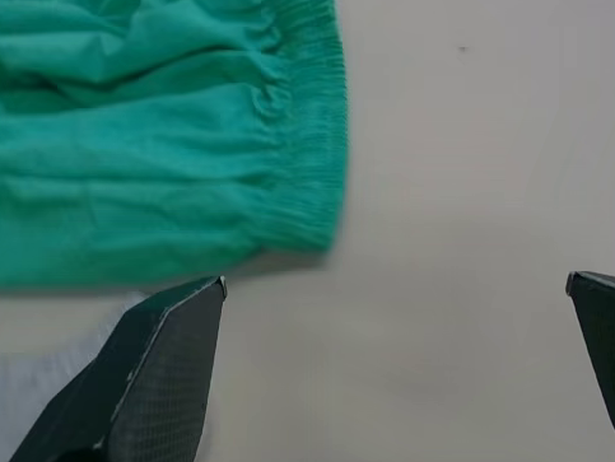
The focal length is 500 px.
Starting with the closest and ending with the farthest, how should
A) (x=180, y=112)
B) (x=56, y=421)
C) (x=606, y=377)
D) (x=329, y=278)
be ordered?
(x=56, y=421) < (x=606, y=377) < (x=329, y=278) < (x=180, y=112)

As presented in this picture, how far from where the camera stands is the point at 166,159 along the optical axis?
23.7cm

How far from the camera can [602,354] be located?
0.084 meters

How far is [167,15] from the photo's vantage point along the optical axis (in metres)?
0.280

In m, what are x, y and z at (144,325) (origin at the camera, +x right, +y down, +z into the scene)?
(-0.023, 0.013, 0.071)

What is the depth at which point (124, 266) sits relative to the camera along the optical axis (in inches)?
8.45

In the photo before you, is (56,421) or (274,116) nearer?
(56,421)

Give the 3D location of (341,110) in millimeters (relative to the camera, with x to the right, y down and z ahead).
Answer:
(16, -57, 238)

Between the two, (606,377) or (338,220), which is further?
(338,220)

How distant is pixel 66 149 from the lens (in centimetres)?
24.7

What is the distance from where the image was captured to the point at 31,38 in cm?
29.9

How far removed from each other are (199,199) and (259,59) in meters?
0.086

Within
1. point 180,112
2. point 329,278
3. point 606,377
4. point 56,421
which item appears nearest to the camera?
point 56,421

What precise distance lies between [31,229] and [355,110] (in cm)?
15.9

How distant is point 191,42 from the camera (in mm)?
269

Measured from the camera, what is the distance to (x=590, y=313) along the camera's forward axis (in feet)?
0.291

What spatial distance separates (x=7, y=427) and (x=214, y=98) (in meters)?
0.165

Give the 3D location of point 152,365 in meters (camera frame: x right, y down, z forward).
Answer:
(-0.020, 0.018, 0.066)

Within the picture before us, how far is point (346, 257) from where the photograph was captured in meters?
0.186

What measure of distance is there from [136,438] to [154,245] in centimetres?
16.0

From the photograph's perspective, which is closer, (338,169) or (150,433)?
(150,433)

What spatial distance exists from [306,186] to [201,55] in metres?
0.104

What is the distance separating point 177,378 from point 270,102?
19.6cm
